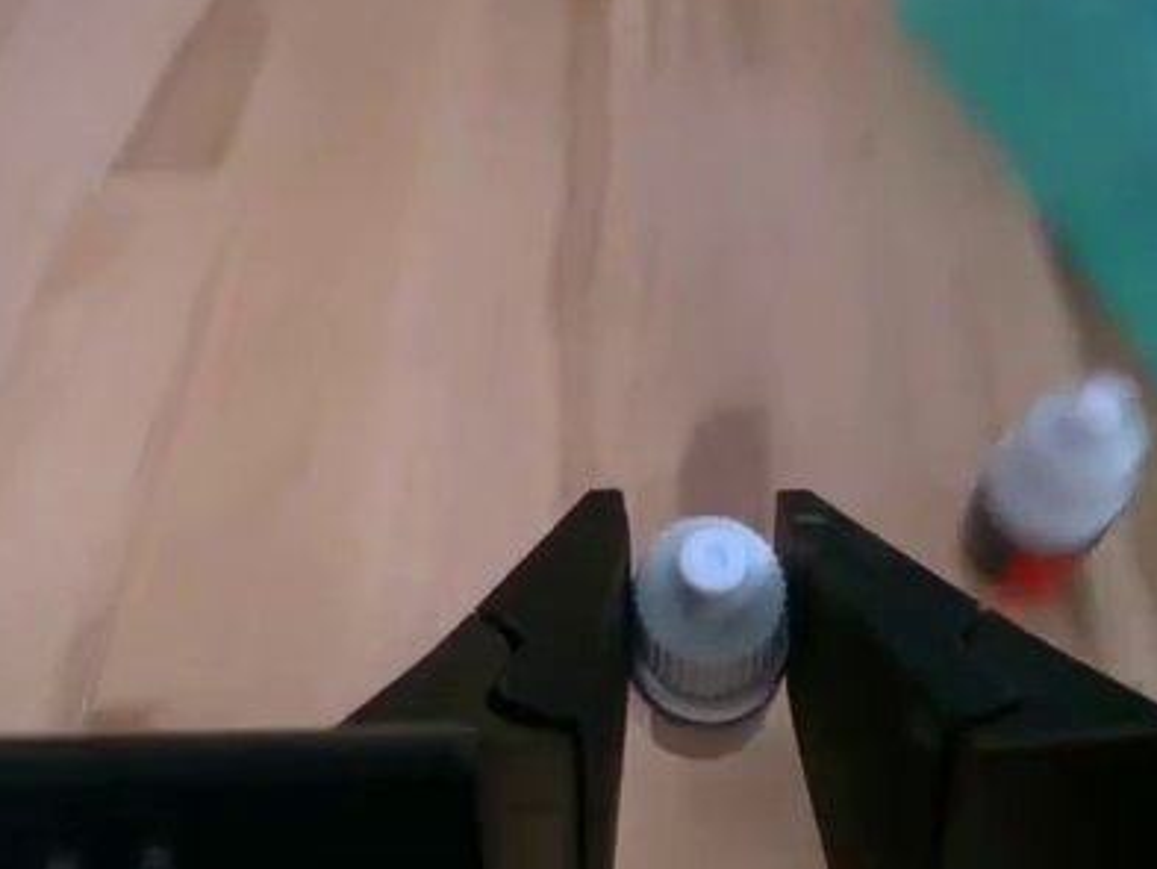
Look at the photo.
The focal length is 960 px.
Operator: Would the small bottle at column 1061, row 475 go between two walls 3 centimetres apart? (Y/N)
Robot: Y
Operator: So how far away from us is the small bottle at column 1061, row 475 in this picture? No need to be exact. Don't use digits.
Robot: Thirteen centimetres
